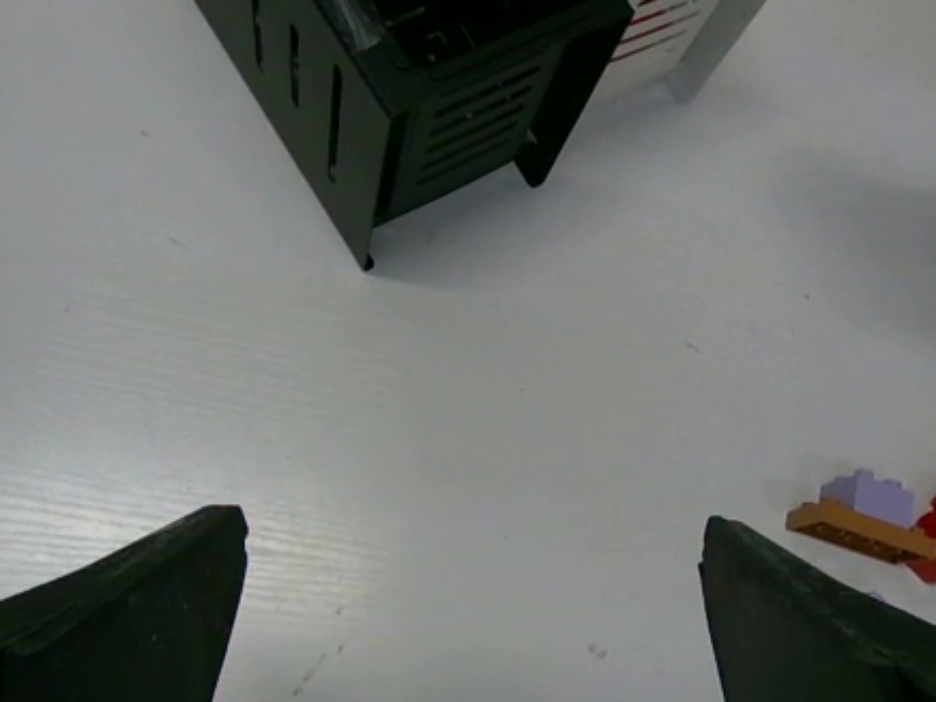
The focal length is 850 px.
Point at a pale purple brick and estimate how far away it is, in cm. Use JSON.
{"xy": [881, 499], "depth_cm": 40.3}
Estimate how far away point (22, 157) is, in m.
0.37
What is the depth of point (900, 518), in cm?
40.3
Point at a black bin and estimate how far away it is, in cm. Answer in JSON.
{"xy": [447, 97], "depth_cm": 29.4}
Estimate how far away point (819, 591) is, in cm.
10.4
